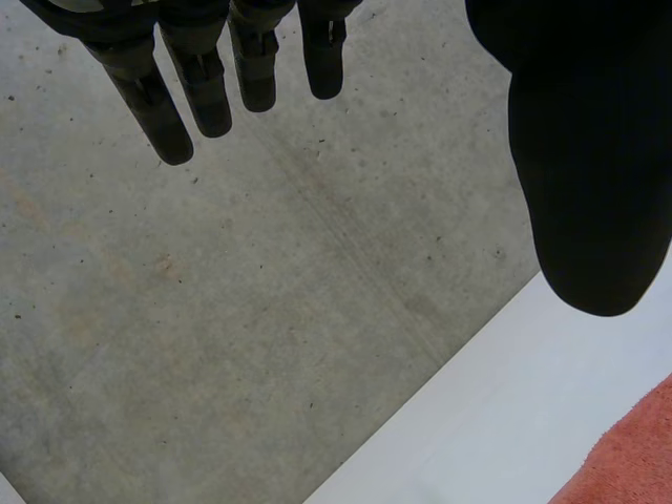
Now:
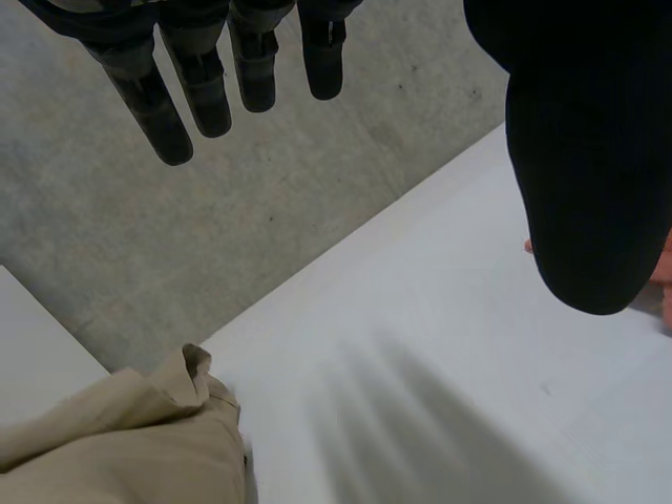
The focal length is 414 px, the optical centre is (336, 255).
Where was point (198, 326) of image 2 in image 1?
out of view
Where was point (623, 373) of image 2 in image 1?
out of view
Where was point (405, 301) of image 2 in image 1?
out of view
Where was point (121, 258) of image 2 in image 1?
[150, 469]
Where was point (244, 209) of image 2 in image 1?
[282, 398]
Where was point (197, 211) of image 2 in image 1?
[234, 406]
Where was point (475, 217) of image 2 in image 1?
[550, 409]
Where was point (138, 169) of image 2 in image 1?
[173, 367]
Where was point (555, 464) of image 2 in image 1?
out of view
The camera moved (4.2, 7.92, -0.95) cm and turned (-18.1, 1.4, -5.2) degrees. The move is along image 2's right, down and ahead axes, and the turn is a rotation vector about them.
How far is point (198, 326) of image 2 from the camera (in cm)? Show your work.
Same point in image 1: out of view, so can't triangulate
Depth ≈ 68.8 cm
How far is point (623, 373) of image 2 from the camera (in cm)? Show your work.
Same point in image 1: out of view, so can't triangulate
Depth ≈ 20.1 cm
